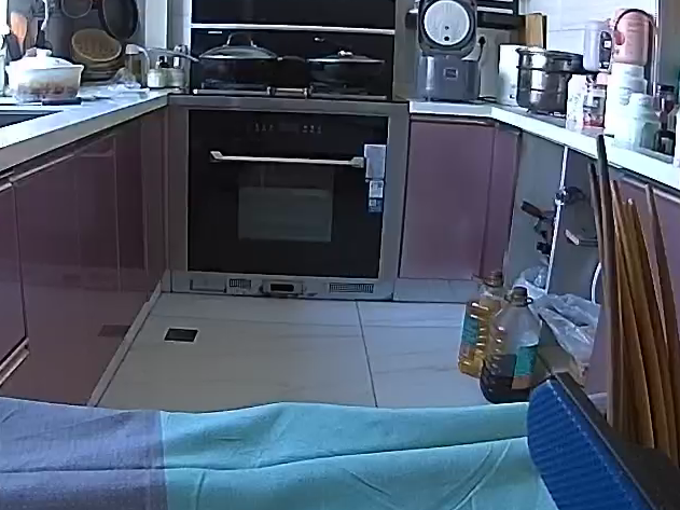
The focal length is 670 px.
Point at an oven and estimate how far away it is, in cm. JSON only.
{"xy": [292, 200], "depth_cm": 256.9}
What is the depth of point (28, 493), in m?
0.327
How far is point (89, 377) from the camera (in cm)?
163.9
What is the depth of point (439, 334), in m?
2.330
